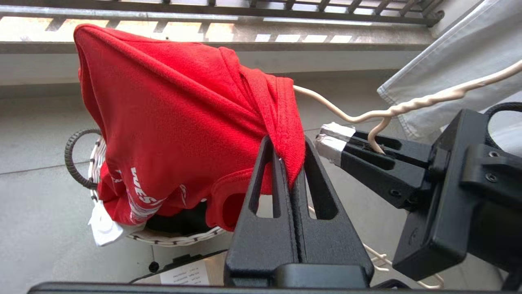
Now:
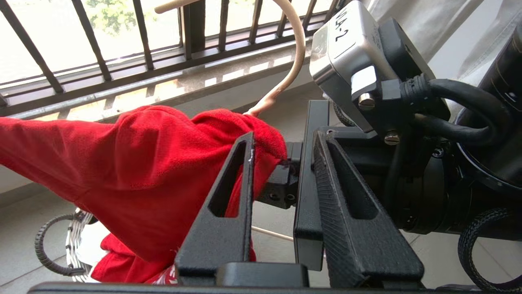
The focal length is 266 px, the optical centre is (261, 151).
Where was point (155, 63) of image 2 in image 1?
[217, 0]
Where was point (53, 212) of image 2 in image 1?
[75, 118]
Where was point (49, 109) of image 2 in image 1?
[99, 13]
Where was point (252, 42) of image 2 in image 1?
[321, 9]
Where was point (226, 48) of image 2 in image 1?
[294, 7]
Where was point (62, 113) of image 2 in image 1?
[111, 23]
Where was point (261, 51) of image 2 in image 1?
[326, 21]
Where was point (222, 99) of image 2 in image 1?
[270, 59]
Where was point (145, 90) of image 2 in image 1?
[199, 24]
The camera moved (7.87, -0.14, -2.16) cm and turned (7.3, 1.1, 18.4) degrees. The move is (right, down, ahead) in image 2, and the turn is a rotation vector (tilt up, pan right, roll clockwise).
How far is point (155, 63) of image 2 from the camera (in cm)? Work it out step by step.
Same point in image 1: (217, 0)
Lens distortion: small
With the camera's turn undone = (217, 0) rotated by (-7.3, -1.1, -18.4) degrees = (177, 62)
Disparity in x = 177 - 155 = 22 px
Pixels from centre = 177 - 261 = -84 px
Depth = (focal length * move right - pixels from centre * move ahead) / disparity = (266 * 7.87 - (-84) * (-2.16)) / 22 = (2093.42 - 181.44) / 22 = 1911.98 / 22 = 86.9 cm
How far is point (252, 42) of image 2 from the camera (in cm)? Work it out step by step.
Same point in image 1: (321, 9)
Lens distortion: small
With the camera's turn undone = (321, 9) rotated by (-7.3, -1.1, -18.4) degrees = (273, 40)
Disparity in x = 273 - 252 = 21 px
Pixels from centre = 273 - 261 = 12 px
Depth = (focal length * move right - pixels from centre * move ahead) / disparity = (266 * 7.87 - 12 * (-2.16)) / 21 = (2093.42 - (-25.92)) / 21 = 2119.34 / 21 = 100.9 cm
